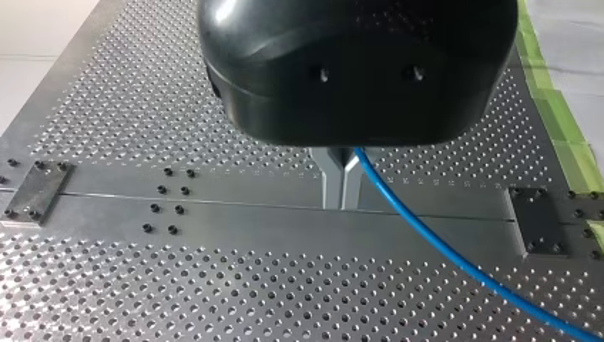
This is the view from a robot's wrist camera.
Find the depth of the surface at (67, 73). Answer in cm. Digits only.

71.7

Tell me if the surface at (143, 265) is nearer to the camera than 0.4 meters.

Nope

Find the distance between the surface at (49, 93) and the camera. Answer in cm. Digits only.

68.4

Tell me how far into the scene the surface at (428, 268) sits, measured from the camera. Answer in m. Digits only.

0.494

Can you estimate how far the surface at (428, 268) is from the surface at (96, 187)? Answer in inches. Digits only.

16.8

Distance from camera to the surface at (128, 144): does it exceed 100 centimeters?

Nope

